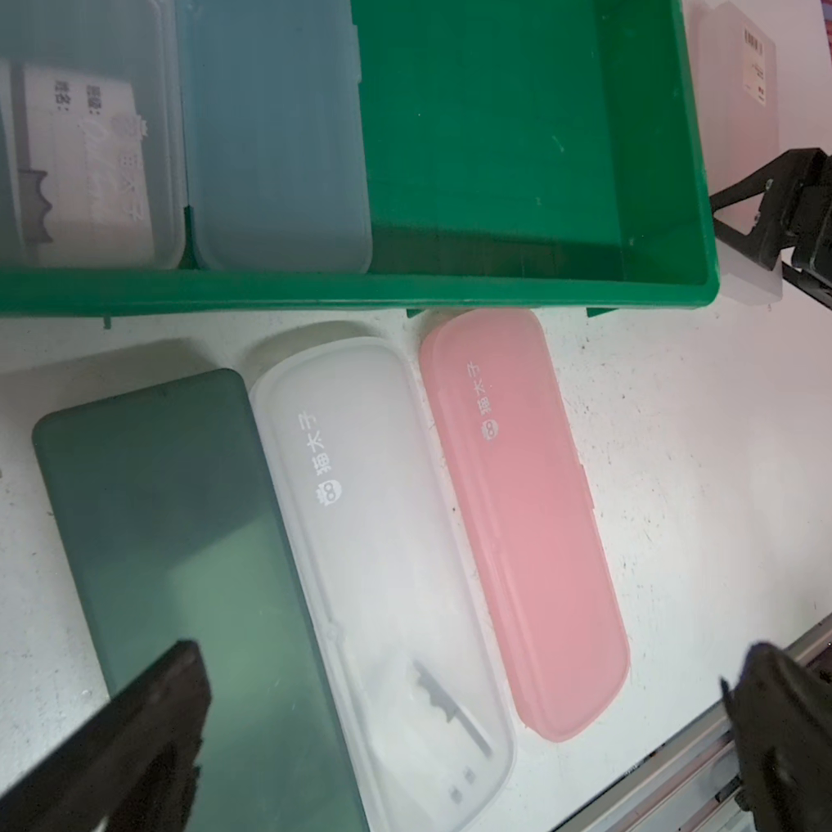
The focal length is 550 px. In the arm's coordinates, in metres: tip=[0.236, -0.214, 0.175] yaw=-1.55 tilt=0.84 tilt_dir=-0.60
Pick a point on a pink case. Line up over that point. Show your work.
Pink case: pixel (491, 380)
Spot straight below the gripper: (268, 562)
Offset right in the picture ≈ 0.107 m
Offset up in the picture ≈ 0.076 m
Picture right, in the arm's axes = (cos(yaw), sin(yaw)) = (cos(-1.55), sin(-1.55)) = (0.021, -1.000)
Picture up, in the arm's axes = (-sin(yaw), cos(yaw)) = (1.000, 0.021)
Move = offset right × picture right + offset up × picture up = 0.107 × (0.021, -1.000) + 0.076 × (1.000, 0.021) = (0.078, -0.105) m
Goal = tip + move = (0.236, -0.214) + (0.078, -0.105) = (0.314, -0.319) m
Length of the move = √(0.078² + (-0.105)²) = 0.131 m
Lined up already (within 0.02 m)? 0.131 ≥ 0.02, so no
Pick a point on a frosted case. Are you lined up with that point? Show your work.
Frosted case: pixel (381, 568)
Spot straight below the gripper: (268, 562)
Offset right in the picture ≈ 0.051 m
Offset up in the picture ≈ -0.007 m
Picture right, in the arm's axes = (cos(yaw), sin(yaw)) = (cos(-1.55), sin(-1.55)) = (0.021, -1.000)
Picture up, in the arm's axes = (-sin(yaw), cos(yaw)) = (1.000, 0.021)
Move = offset right × picture right + offset up × picture up = 0.051 × (0.021, -1.000) + (-0.007) × (1.000, 0.021) = (-0.006, -0.051) m
Goal = tip + move = (0.236, -0.214) + (-0.006, -0.051) = (0.230, -0.265) m
Length of the move = √((-0.006)² + (-0.051)²) = 0.051 m
Lined up (within 0.02 m)? 0.051 ≥ 0.02, so no
